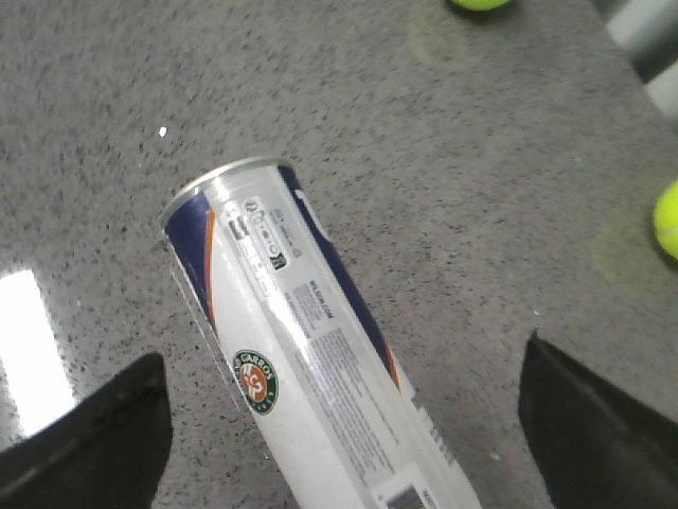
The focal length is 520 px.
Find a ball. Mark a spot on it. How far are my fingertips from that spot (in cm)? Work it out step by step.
Where the fingertips would meet: pixel (349, 385), depth ~ 11.7 cm
Ball: pixel (664, 217), depth ~ 34.8 cm
Ahead = object depth - fingertip depth = 34.8 - 11.7 = 23.1 cm
Right of the fingertips ~ 21.4 cm
Down from the fingertips ~ -4.8 cm
Straight-line distance = sqrt(ahead**2 + right**2 + down**2) = sqrt(23.1**2 + 21.4**2 + (-4.8)**2) = 31.9 cm
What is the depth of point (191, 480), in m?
0.261
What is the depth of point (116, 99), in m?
0.324
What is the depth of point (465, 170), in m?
0.371
